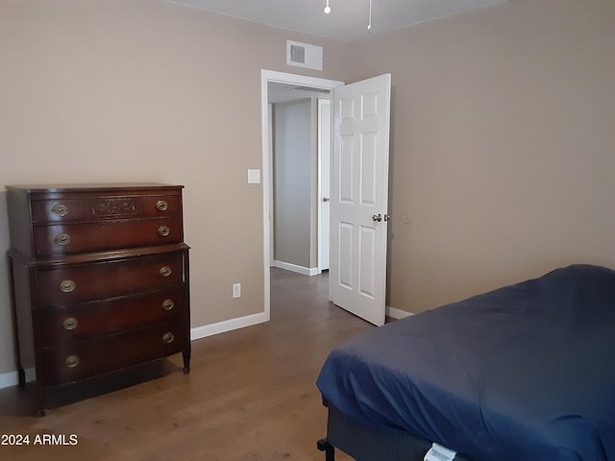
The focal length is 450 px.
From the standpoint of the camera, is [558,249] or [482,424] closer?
[482,424]

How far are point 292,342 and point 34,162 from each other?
216 centimetres

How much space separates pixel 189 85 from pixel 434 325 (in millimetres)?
2452

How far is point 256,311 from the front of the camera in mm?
3949

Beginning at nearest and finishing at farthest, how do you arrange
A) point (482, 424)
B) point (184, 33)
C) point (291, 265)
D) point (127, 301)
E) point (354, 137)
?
1. point (482, 424)
2. point (127, 301)
3. point (184, 33)
4. point (354, 137)
5. point (291, 265)

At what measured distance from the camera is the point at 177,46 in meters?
3.26

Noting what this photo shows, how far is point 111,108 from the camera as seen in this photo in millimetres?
3027

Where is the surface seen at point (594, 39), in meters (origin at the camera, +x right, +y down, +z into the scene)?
(1.71, -1.13, 2.70)

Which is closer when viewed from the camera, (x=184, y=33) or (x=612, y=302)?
(x=612, y=302)

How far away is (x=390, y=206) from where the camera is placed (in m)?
4.05

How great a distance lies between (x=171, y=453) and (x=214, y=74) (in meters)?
2.62

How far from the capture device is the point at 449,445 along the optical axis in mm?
1513

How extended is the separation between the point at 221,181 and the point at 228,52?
3.27 feet

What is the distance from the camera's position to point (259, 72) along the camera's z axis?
3721 millimetres

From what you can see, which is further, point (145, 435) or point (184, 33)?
point (184, 33)

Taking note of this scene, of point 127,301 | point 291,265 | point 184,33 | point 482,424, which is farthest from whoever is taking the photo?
point 291,265

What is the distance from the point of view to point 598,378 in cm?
154

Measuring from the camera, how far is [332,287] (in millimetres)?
4504

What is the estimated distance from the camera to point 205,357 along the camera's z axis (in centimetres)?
326

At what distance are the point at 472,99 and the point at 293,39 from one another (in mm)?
1578

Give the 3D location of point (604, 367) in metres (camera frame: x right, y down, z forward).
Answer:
(1.07, 0.49, 1.63)

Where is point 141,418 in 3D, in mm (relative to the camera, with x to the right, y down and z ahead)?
(-907, 1028, 2484)

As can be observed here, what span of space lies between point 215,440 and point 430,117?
2.80 metres
